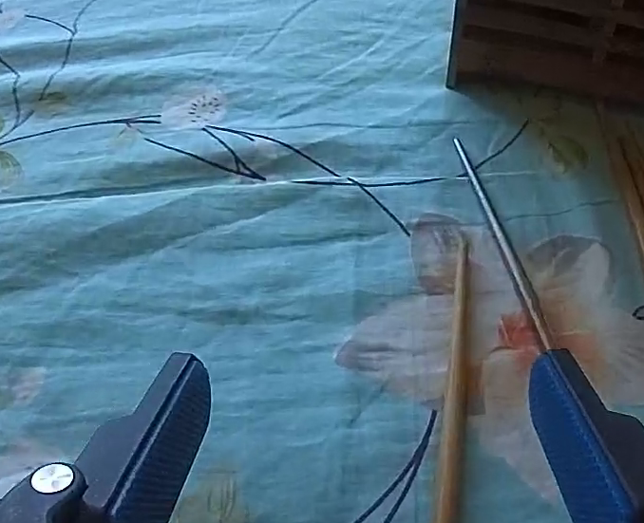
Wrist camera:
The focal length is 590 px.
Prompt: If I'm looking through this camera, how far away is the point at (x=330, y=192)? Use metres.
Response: That's 0.218 metres.

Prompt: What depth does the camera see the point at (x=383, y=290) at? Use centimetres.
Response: The depth is 19.2 centimetres.

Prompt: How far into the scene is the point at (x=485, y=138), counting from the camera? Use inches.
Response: 9.3 inches or so.

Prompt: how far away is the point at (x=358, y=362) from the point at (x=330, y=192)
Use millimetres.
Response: About 70 millimetres apart.

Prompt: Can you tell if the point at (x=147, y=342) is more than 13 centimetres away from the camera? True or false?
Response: True

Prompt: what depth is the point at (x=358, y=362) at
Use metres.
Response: Around 0.177 metres.

